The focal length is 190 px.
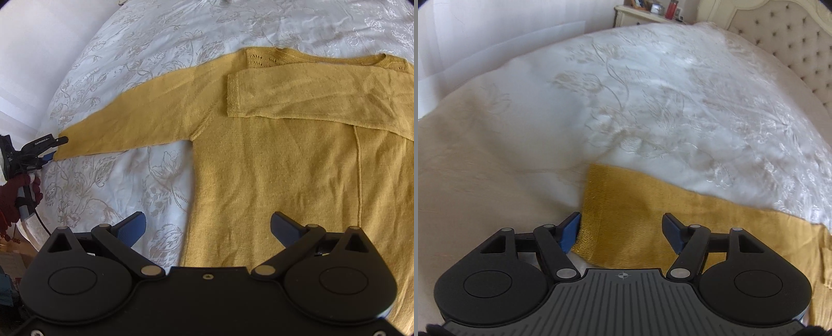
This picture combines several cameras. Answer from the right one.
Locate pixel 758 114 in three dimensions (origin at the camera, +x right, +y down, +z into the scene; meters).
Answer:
(0.319, -0.137, 0.356)

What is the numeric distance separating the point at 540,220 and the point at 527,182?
0.031 m

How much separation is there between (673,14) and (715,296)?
172.7 centimetres

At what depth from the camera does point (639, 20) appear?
3.463ft

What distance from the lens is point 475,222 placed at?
0.318 ft

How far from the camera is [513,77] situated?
175 millimetres

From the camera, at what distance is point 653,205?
158 mm

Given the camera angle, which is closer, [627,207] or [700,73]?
[627,207]

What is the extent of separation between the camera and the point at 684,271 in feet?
0.201

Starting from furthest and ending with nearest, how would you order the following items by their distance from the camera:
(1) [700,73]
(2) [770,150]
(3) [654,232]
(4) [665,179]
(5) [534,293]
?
(1) [700,73] > (2) [770,150] > (4) [665,179] > (3) [654,232] > (5) [534,293]

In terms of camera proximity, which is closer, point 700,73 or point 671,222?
point 671,222

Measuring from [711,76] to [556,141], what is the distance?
0.419m

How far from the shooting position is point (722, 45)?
68.5 centimetres

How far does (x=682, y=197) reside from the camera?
17.3cm

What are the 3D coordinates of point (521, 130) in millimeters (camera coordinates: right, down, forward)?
(-89, -36, 149)

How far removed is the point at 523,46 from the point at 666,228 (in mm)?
1090

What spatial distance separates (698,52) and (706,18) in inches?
43.46

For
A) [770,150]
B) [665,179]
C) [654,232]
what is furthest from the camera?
[770,150]

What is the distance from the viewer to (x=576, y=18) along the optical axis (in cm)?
89.4

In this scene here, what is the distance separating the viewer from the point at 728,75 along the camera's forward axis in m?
0.440

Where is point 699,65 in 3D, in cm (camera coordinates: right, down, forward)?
(19.7, -27.5, 41.3)

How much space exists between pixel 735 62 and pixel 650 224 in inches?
29.46

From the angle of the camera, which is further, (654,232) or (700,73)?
(700,73)
